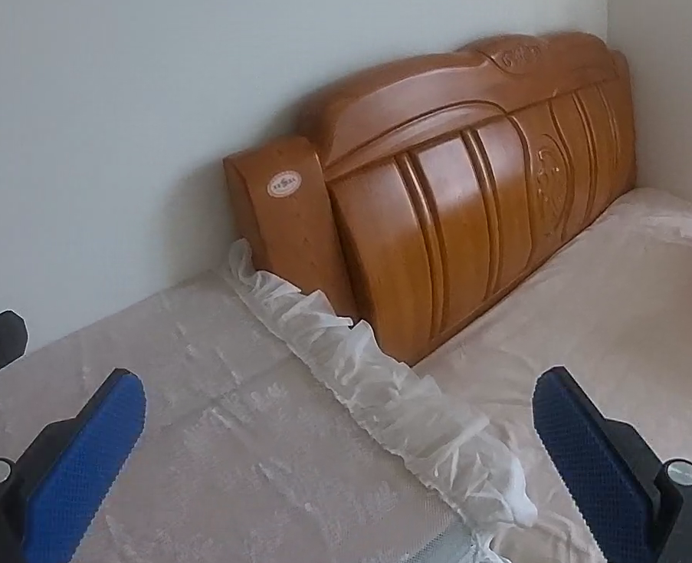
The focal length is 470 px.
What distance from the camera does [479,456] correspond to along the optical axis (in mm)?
440

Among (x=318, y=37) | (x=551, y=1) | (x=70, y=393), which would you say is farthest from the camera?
(x=551, y=1)

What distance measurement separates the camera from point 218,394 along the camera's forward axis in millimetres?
557

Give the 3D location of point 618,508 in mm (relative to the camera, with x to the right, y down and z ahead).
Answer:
(53, 45, 73)

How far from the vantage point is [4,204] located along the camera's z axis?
55.5 cm

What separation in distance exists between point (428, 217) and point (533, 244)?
41.4 centimetres

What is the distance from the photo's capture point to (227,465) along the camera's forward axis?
0.471 m

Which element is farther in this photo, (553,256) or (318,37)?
(553,256)

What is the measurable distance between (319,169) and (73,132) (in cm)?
39.2

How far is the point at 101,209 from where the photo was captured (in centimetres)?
65.3

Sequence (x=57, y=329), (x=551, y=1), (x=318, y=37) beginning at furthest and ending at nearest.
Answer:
(x=551, y=1) > (x=318, y=37) > (x=57, y=329)

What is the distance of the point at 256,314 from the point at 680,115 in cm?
160.3

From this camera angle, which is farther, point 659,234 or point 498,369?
point 659,234

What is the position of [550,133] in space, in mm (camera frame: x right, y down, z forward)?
(527, -370, 1086)

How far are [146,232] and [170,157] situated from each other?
127mm

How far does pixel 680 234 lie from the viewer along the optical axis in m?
1.242

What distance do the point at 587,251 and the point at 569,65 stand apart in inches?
20.97

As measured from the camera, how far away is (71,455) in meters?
0.080

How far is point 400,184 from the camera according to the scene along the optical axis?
83.7 centimetres

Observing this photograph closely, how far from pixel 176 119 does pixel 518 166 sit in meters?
0.748

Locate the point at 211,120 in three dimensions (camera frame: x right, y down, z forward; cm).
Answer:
(-21.7, -25.6, 70.6)

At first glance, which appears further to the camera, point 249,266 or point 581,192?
point 581,192

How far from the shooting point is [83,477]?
83 millimetres
